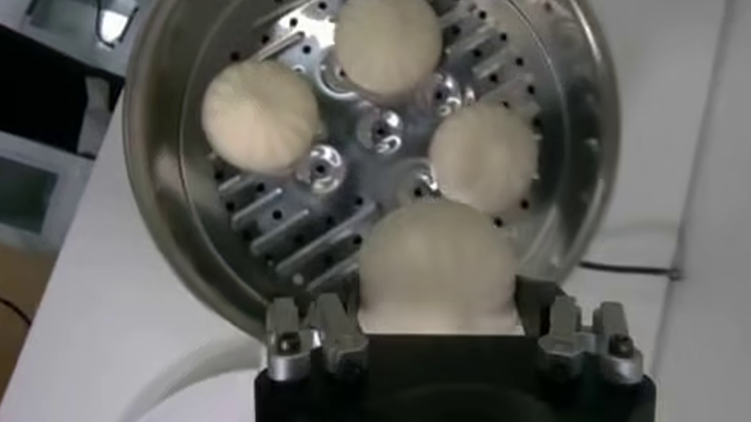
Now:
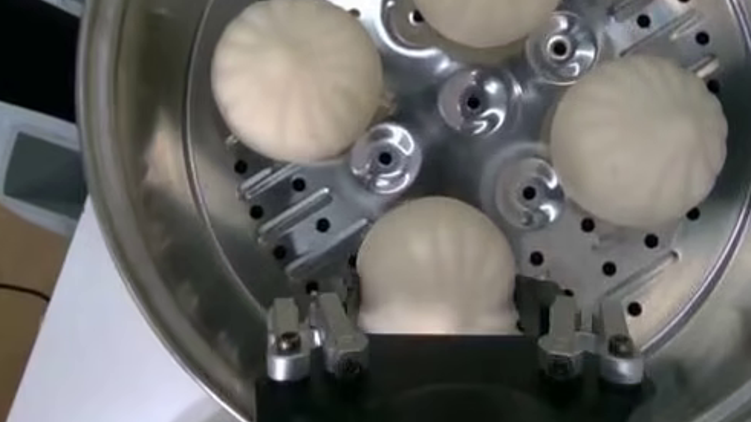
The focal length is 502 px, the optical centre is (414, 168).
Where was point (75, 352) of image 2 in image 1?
[67, 331]
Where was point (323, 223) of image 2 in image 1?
[277, 214]
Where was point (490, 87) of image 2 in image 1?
[391, 121]
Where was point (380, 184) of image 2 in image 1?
[316, 186]
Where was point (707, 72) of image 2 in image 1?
[533, 113]
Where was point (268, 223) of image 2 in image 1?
[238, 214]
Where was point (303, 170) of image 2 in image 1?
[263, 177]
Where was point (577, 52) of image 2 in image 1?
[448, 99]
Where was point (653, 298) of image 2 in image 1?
hidden
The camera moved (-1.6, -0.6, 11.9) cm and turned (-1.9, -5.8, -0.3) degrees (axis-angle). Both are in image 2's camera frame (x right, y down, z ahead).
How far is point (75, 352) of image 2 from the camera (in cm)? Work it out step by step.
Same point in image 1: (67, 331)
Lens distortion: small
With the camera's turn undone = (67, 331) rotated by (1.9, 5.8, 0.3) degrees = (140, 302)
Parallax in x = 140 - 75 = 65 px
Pixels from centre = 140 - 414 = -274 px
Depth = (focal length * move right - pixels from centre * move ahead) / parallax = (502 * (-1.6) - (-274) * 11.9) / 65 = (-803.2 - (-3260.6)) / 65 = 2457.4 / 65 = 37.8 cm
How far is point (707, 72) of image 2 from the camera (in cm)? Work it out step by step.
Same point in image 1: (533, 113)
Lens distortion: small
With the camera's turn undone = (533, 113) rotated by (1.9, 5.8, 0.3) degrees = (589, 95)
Parallax in x = 589 - 707 = -118 px
Pixels from centre = 589 - 414 = 175 px
Depth = (focal length * move right - pixels from centre * move ahead) / parallax = (502 * (-1.6) - 175 * 11.9) / (-118) = (-803.2 - 2082.5) / (-118) = -2885.7 / (-118) = 24.5 cm
